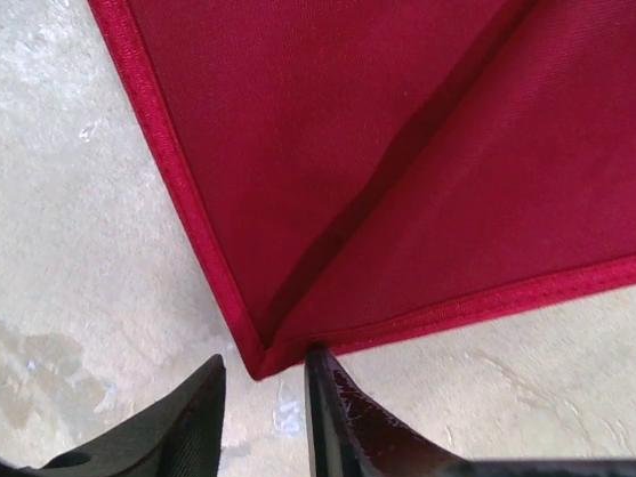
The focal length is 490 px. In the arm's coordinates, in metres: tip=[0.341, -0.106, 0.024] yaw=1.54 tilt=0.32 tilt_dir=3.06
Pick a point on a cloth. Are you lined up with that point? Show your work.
Cloth: pixel (447, 164)
Going straight down, the gripper lands at: (273, 346)
Gap right in the image ≈ 0.046 m
Gap up in the image ≈ 0.058 m
Image right, in the arm's axes = (cos(yaw), sin(yaw)) = (cos(1.54), sin(1.54)) = (0.031, 1.000)
Image up, in the arm's axes = (-sin(yaw), cos(yaw)) = (-1.000, 0.031)
Move = gap right × image right + gap up × image up = 0.046 × (0.031, 1.000) + 0.058 × (-1.000, 0.031) = (-0.057, 0.048) m
Goal = tip + move = (0.341, -0.106) + (-0.057, 0.048) = (0.284, -0.058) m
Length of the move = √((-0.057)² + 0.048²) = 0.075 m
Lined up (within 0.02 m)? 0.075 ≥ 0.02, so no
